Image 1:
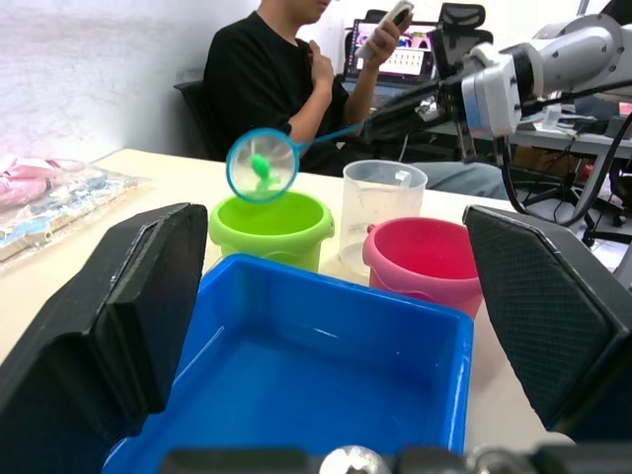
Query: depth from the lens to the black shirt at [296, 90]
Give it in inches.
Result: Somewhere near 42.1 inches.
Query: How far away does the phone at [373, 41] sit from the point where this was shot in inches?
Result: 37.0 inches or so.
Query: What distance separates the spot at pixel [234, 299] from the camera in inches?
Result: It's roughly 12.2 inches from the lens.
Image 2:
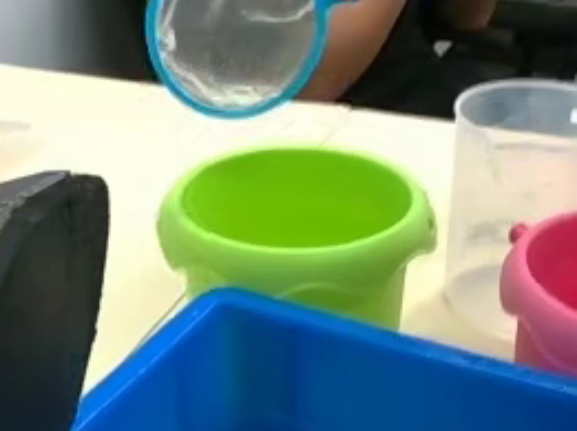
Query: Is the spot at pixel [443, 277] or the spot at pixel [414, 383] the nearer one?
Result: The spot at pixel [414, 383] is closer to the camera.
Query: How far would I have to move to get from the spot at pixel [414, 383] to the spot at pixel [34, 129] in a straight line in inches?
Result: Looks like 19.0 inches.
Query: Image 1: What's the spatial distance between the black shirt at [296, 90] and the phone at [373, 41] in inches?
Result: About 9.6 inches apart.
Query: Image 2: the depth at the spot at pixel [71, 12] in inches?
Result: Its depth is about 39.1 inches.
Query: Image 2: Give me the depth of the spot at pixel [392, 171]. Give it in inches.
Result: It's about 15.0 inches away.
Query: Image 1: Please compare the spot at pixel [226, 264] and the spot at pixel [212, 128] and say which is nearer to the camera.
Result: The spot at pixel [226, 264] is nearer the lens.
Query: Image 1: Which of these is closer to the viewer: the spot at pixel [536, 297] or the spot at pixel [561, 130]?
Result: I'd say the spot at pixel [536, 297].
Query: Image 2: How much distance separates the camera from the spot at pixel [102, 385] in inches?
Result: That's 10.4 inches.
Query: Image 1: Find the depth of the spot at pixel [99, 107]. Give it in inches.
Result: The spot at pixel [99, 107] sits about 28.6 inches away.
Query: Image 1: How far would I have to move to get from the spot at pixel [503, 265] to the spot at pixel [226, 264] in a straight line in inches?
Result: The distance is about 9.7 inches.
